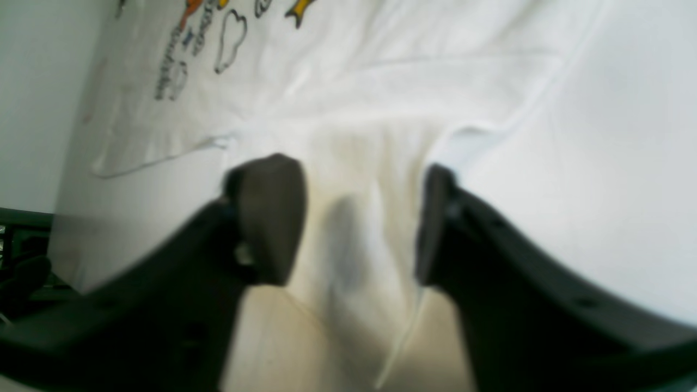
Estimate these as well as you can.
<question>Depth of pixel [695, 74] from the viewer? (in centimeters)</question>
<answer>About 7.0 cm.</answer>
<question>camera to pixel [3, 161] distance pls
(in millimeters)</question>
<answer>About 532 mm.</answer>
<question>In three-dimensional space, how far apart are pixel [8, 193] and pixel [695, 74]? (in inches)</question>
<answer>About 33.6 in.</answer>
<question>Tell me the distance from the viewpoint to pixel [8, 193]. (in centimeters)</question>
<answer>About 54.0 cm.</answer>
